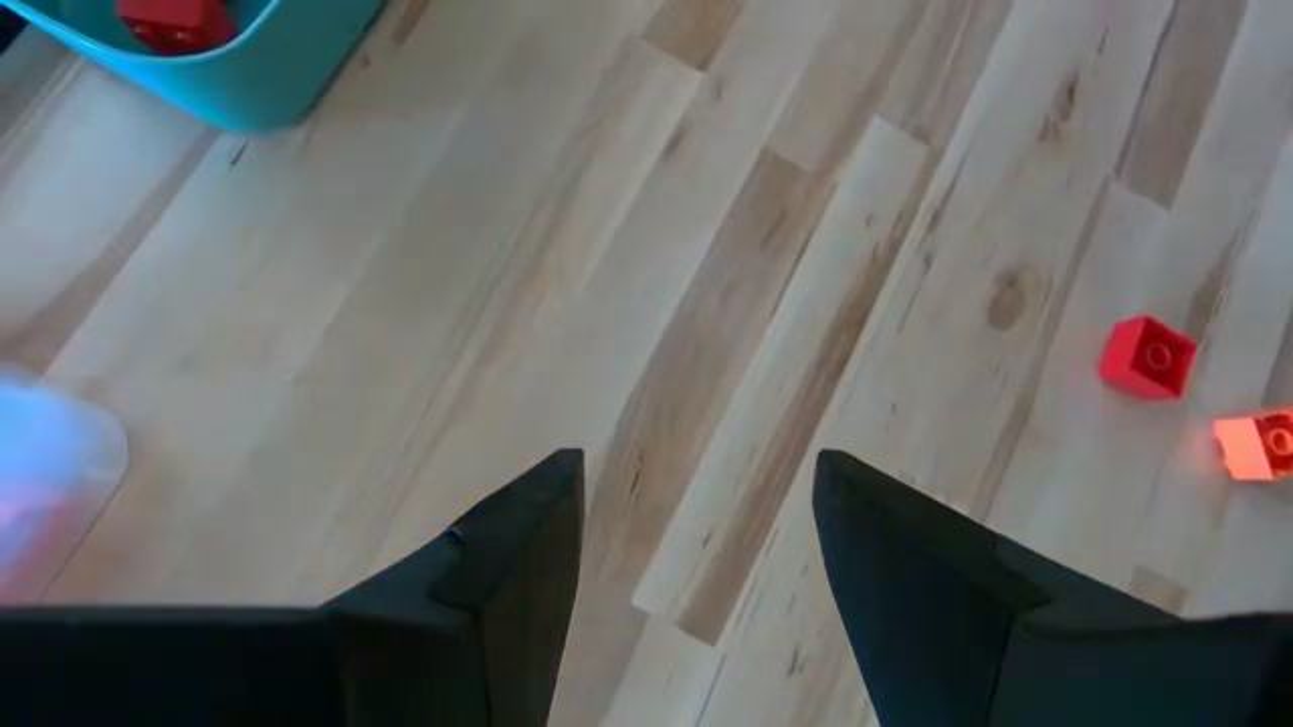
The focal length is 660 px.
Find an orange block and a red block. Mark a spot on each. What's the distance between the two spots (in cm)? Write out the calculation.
Orange block: pixel (1255, 437), depth ≈ 32.2 cm
Red block: pixel (1146, 360), depth ≈ 32.1 cm
Difference across the image ≈ 6.7 cm
Depth difference = 32.2 - 32.1 = 0.1 cm
Total distance = √(difference across the image² + depth difference²) = √(6.7² + 0.1²) = 6.7 cm
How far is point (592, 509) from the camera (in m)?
0.29
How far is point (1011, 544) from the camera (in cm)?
7.4
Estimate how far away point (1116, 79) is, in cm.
36.9
